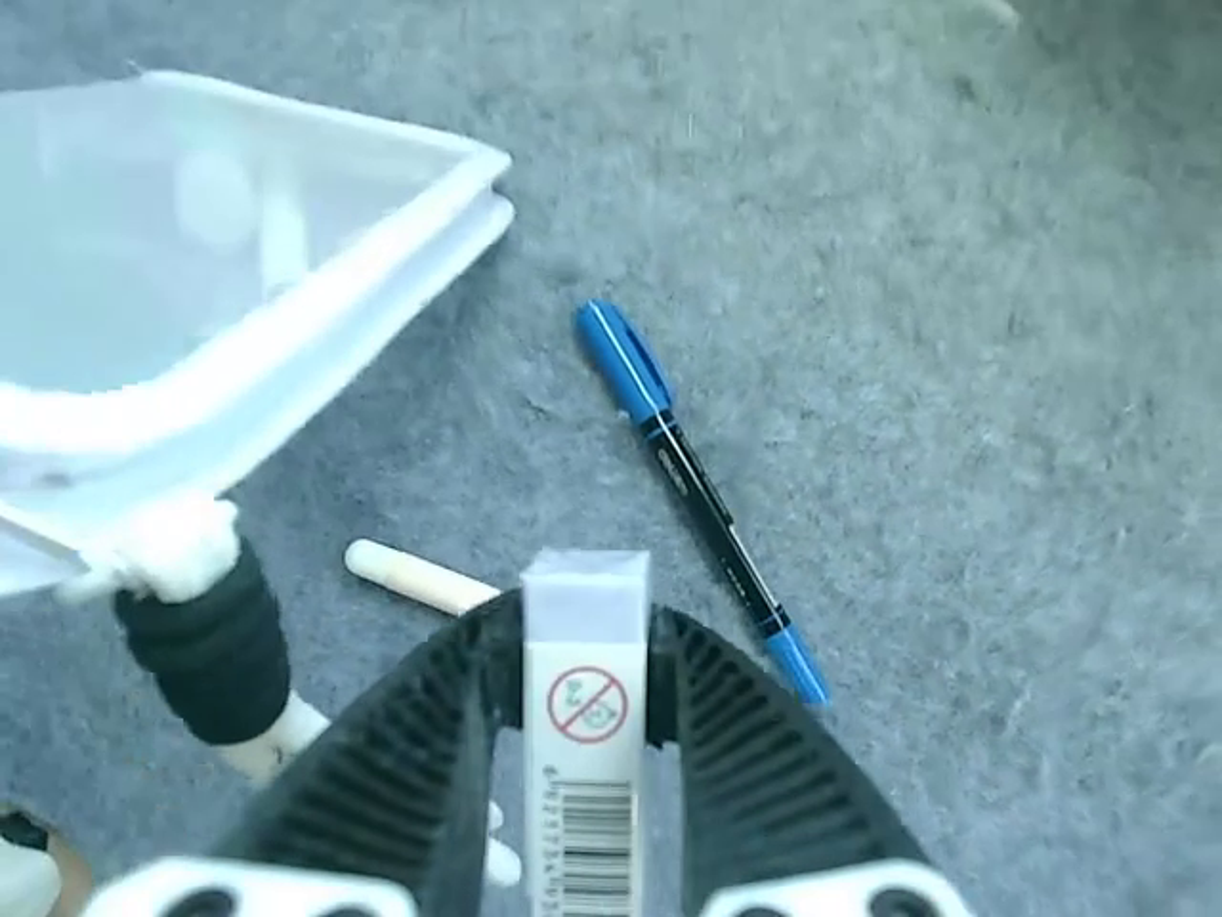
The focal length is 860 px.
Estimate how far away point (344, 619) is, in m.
0.271
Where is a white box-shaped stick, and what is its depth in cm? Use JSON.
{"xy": [587, 717], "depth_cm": 11.6}
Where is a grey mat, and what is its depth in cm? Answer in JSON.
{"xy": [955, 287], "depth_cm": 26.9}
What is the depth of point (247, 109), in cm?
27.5
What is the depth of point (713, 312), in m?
0.271
